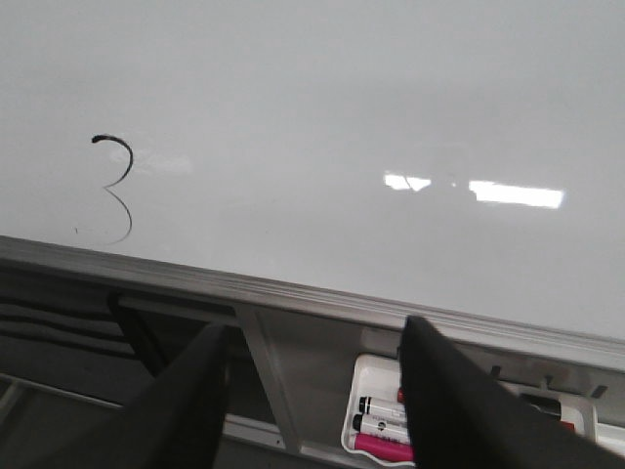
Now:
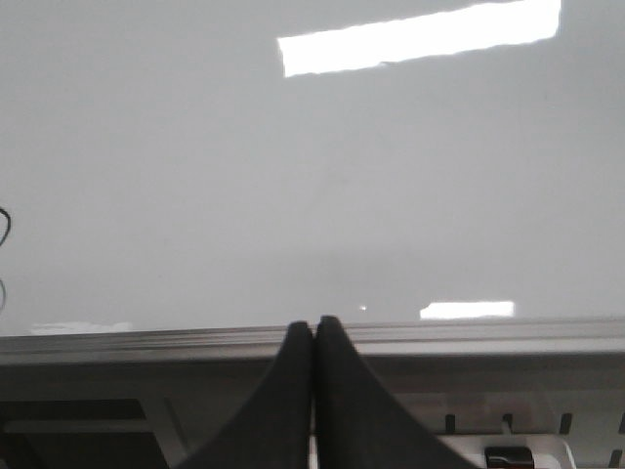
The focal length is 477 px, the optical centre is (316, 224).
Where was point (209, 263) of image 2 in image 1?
[311, 230]
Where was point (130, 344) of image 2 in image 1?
[238, 284]
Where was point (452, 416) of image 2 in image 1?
[499, 367]
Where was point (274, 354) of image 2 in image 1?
[361, 320]
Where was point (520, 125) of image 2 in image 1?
out of view
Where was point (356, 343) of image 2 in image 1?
[434, 325]
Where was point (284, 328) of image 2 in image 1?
[372, 299]
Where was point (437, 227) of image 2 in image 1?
[533, 238]
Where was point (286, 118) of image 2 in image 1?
[404, 105]
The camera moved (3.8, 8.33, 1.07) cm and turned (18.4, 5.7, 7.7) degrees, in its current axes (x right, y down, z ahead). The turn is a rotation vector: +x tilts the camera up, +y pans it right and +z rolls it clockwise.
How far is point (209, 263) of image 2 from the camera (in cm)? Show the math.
Match in image 1: (311, 230)
Lens distortion: small
Without the rotation = (311, 230) rotated by (-18.4, -5.7, -7.7) degrees = (273, 394)
Disparity in y = 394 - 263 = 131 px
Pixels from centre = 394 - 224 = 170 px
Depth = (focal length × move down - pixels from centre × move ahead) / disparity = (477 × 8.33 - 170 × 1.07) / 131 = (3973.41 - 181.9) / 131 = 3791.51 / 131 = 28.9 cm
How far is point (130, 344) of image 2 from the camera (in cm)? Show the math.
Match in image 1: (238, 284)
Lens distortion: small
Without the rotation = (238, 284) rotated by (-18.4, -5.7, -7.7) degrees = (198, 471)
Disparity in y = 471 - 344 = 127 px
Pixels from centre = 471 - 224 = 247 px
Depth = (focal length × move down - pixels from centre × move ahead) / disparity = (477 × 8.33 - 247 × 1.07) / 127 = (3973.41 - 264.29) / 127 = 3709.12 / 127 = 29.2 cm
